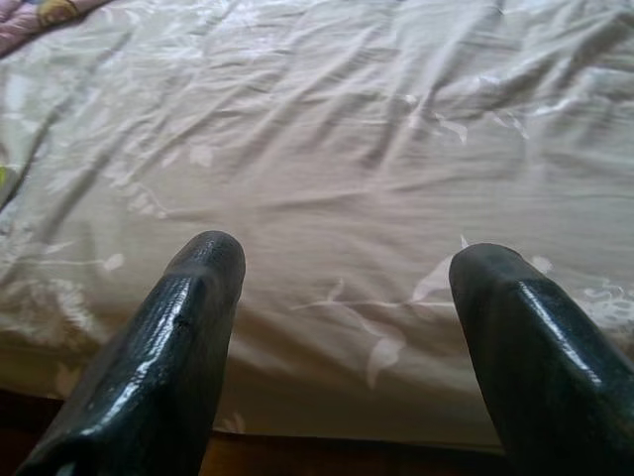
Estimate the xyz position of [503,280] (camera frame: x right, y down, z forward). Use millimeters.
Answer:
(36, 8, 76)

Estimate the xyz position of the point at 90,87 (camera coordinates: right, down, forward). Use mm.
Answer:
(-332, -219, 572)

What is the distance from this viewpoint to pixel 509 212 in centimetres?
32.6

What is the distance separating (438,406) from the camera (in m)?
0.30

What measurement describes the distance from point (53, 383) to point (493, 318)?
502 millimetres

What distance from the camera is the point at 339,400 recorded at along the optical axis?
0.33m

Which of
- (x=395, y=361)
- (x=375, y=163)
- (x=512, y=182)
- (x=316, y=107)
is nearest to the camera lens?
(x=395, y=361)

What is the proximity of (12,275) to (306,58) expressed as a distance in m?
0.42

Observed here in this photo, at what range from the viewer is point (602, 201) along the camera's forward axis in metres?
0.31

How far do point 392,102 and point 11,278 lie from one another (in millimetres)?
437

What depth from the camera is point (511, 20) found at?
1.574 ft

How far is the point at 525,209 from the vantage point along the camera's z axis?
32.4cm

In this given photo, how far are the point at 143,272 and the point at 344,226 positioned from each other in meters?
0.19

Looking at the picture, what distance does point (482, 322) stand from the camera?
0.276 feet

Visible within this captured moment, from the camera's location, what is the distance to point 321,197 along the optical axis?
375 millimetres

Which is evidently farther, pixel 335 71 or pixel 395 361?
pixel 335 71

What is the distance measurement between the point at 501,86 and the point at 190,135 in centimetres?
34.9

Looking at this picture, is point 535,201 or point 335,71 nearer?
point 535,201

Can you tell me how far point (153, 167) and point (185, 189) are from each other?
0.06 m

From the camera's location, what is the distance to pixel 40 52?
661 mm

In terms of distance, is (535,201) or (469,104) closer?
(535,201)

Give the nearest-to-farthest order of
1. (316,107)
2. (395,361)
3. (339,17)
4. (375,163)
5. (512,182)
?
(395,361) → (512,182) → (375,163) → (316,107) → (339,17)

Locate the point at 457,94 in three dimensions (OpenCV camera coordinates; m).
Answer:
(0.147, -0.151, 0.415)
